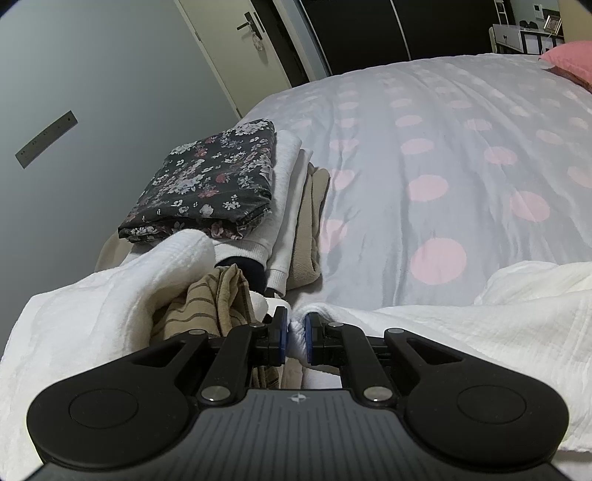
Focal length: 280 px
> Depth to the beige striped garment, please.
5.6 inches
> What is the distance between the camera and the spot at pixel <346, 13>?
60.7 inches
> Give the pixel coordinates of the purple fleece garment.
no purple fleece garment in view
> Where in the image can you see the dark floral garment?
<207, 181>
